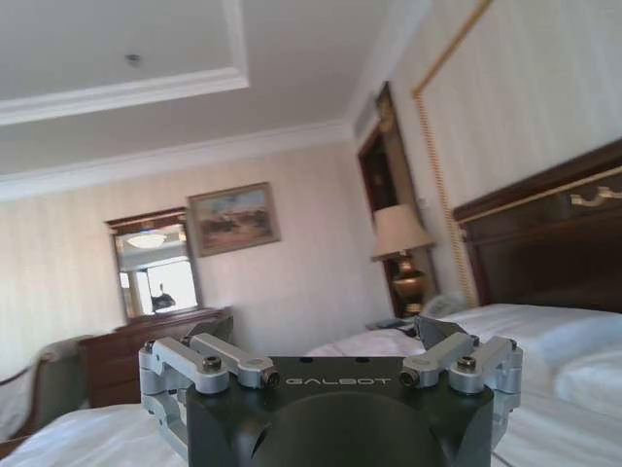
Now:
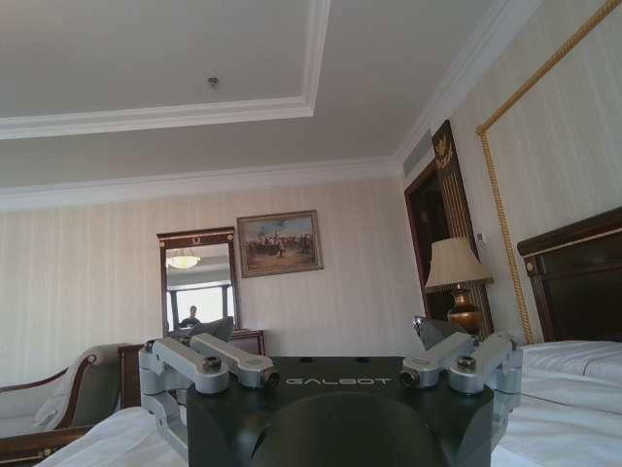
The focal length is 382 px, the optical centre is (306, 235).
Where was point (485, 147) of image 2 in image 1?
[421, 110]
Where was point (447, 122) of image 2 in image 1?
[386, 83]
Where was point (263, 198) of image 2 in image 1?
[213, 174]
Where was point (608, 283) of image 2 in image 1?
[527, 248]
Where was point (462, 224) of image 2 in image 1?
[406, 188]
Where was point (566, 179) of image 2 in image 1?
[490, 144]
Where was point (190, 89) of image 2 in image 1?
[110, 68]
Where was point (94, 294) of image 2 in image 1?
[48, 288]
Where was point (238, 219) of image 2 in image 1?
[189, 198]
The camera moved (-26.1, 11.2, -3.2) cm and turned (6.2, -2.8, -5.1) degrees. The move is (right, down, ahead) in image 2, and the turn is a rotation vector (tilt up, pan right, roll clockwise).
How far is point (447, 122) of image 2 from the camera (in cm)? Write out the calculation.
In image 1: (386, 83)
Lens distortion: small
Corrected for the turn = (386, 83) rotated by (-6.2, 2.8, 5.1) degrees = (414, 136)
Disparity in x = 414 - 447 = -33 px
Pixels from centre = 414 - 306 = 108 px
Depth = (focal length · move right - pixels from centre · move ahead) / disparity = (382 · (-26.1) - 108 · (-3.2)) / (-33) = (-9970.2 - (-345.6)) / (-33) = -9624.6 / (-33) = 291.7 cm
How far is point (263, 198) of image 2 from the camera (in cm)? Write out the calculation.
In image 1: (213, 174)
Lens distortion: small
Corrected for the turn = (213, 174) rotated by (-6.2, 2.8, 5.1) degrees = (237, 209)
Disparity in x = 237 - 263 = -26 px
Pixels from centre = 237 - 306 = -69 px
Depth = (focal length · move right - pixels from centre · move ahead) / disparity = (382 · (-26.1) - (-69) · (-3.2)) / (-26) = (-9970.2 - 220.8) / (-26) = -10191 / (-26) = 392.0 cm
